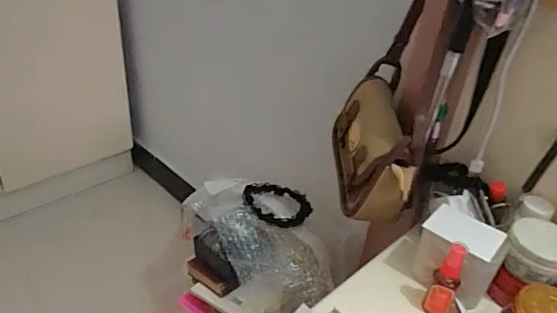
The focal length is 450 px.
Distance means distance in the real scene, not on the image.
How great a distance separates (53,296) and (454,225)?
1020mm

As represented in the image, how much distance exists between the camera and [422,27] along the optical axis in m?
0.618

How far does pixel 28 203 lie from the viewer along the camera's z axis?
121.0 cm

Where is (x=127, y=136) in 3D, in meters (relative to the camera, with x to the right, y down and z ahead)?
(-0.455, -0.060, 1.357)

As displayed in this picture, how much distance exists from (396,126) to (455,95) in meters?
0.084

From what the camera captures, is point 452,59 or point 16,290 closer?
point 452,59

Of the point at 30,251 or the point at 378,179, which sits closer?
the point at 378,179

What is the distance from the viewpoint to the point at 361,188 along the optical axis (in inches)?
24.04

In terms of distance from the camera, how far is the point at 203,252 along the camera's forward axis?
827 millimetres

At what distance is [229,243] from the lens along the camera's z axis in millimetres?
753

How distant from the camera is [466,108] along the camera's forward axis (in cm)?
58.3

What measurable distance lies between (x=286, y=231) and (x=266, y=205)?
2.37 inches

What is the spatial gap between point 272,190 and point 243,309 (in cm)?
21.6

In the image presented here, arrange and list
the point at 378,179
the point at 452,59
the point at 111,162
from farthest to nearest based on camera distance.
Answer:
the point at 111,162 → the point at 378,179 → the point at 452,59

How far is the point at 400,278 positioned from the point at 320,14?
0.415 metres

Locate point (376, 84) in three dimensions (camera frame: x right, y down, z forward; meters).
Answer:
(0.143, -0.105, 0.658)

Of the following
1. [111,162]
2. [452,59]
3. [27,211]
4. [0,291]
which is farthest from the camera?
[111,162]

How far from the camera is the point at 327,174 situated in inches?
45.06

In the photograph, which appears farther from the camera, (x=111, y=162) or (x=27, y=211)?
(x=111, y=162)

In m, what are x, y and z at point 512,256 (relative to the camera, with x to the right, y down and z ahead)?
(0.263, 0.112, 0.508)

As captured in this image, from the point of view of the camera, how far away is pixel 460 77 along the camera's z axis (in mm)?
569

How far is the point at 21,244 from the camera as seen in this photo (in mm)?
1162
